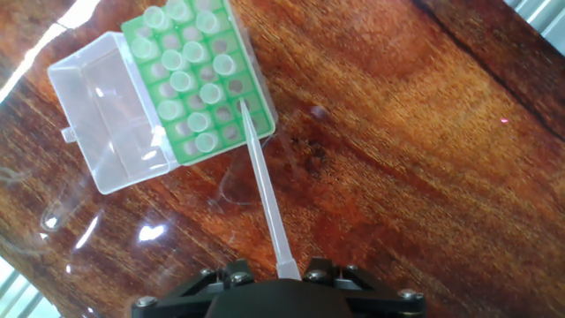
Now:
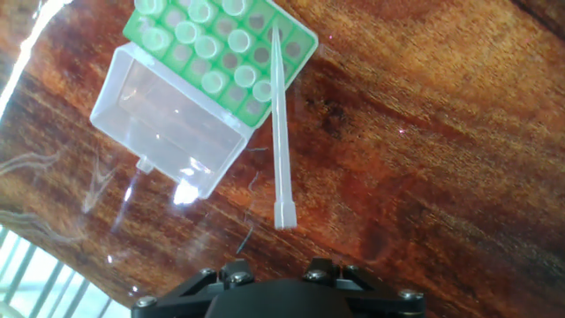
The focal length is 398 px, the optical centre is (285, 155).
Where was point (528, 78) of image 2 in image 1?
[500, 144]
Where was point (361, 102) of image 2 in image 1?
[343, 147]
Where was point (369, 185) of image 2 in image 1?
[342, 229]
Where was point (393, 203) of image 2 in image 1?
[364, 250]
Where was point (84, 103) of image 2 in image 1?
hidden
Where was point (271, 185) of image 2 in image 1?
[245, 218]
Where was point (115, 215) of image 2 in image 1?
[83, 229]
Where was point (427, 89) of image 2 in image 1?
[406, 143]
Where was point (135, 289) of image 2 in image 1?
[90, 309]
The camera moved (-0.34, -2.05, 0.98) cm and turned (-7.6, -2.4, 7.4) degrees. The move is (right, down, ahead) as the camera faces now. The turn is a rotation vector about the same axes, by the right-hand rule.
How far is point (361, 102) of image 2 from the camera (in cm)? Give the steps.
In image 1: (343, 147)
Lens distortion: small
Without the rotation = (343, 147) rotated by (7.6, 2.4, -7.4) degrees = (356, 85)
Parallax in y = 85 - 102 = -17 px
Pixels from centre = 85 - 155 = -70 px
Depth = (focal length * move down - pixels from centre * move ahead) / parallax = (398 * (-2.05) - (-70) * 0.98) / (-17) = (-815.9 - (-68.6)) / (-17) = -747.3 / (-17) = 44.0 cm
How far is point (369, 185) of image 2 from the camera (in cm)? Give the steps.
In image 1: (342, 229)
Lens distortion: small
Without the rotation = (342, 229) rotated by (7.6, 2.4, -7.4) degrees = (364, 167)
Parallax in y = 167 - 185 = -18 px
Pixels from centre = 167 - 155 = 12 px
Depth = (focal length * move down - pixels from centre * move ahead) / parallax = (398 * (-2.05) - 12 * 0.98) / (-18) = (-815.9 - 11.76) / (-18) = -827.66 / (-18) = 46.0 cm
